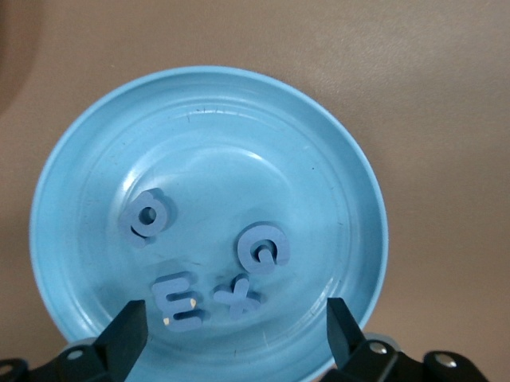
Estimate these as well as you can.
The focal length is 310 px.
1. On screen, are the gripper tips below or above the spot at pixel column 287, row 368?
Above
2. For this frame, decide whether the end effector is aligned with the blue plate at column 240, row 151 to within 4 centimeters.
Nope
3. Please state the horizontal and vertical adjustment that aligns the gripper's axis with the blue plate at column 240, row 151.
Right: 0.1 centimeters; up: 8.1 centimeters
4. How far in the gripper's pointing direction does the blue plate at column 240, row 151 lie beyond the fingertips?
1 inch
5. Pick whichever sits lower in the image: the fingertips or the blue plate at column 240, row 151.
The fingertips
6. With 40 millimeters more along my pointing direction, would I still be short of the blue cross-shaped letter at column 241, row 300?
Nope
